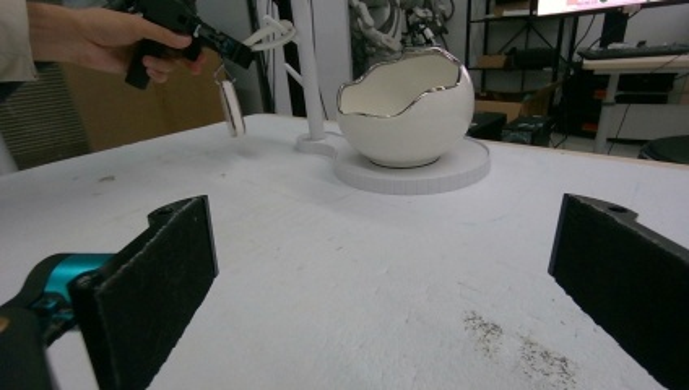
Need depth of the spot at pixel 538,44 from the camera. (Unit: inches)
about 112.5 in
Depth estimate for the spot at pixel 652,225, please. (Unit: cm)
about 23.9 cm
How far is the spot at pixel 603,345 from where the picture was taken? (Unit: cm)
about 15.5 cm
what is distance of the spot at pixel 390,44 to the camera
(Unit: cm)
about 272.2 cm
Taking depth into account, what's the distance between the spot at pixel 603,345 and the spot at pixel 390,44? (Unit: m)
about 2.854 m
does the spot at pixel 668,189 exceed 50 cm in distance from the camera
no
